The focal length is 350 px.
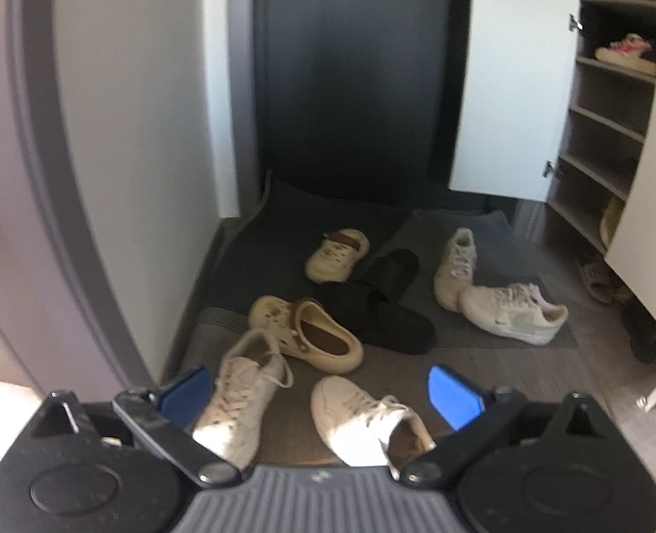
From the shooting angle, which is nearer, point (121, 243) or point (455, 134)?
point (121, 243)

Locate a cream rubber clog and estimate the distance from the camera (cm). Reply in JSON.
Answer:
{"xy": [312, 335], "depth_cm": 71.8}

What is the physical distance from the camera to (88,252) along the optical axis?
38.7 cm

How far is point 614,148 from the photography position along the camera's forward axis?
88.3 cm

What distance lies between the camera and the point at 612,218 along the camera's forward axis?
74.0cm

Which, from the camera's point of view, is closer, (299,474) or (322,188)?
(299,474)

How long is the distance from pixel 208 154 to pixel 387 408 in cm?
85.0

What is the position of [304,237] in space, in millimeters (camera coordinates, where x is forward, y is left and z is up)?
(1100, 75, 92)

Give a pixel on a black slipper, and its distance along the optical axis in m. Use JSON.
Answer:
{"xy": [383, 318], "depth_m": 0.760}

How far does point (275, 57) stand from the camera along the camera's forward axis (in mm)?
1038

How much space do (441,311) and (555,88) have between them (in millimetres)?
805

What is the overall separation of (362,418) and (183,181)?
65.3 cm

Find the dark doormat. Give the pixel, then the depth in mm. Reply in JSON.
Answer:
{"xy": [274, 238], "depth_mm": 1093}

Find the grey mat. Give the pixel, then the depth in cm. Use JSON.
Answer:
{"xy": [562, 335], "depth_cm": 76.4}

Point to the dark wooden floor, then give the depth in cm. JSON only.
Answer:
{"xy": [492, 366], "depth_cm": 69.7}

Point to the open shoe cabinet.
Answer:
(606,129)

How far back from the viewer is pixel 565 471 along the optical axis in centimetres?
4.9

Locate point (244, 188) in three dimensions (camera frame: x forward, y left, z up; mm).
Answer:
(1089, 268, 253)

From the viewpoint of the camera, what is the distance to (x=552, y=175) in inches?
39.34

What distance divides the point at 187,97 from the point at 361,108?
1.999ft

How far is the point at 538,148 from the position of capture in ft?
3.144

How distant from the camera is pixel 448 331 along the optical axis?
78.8 cm
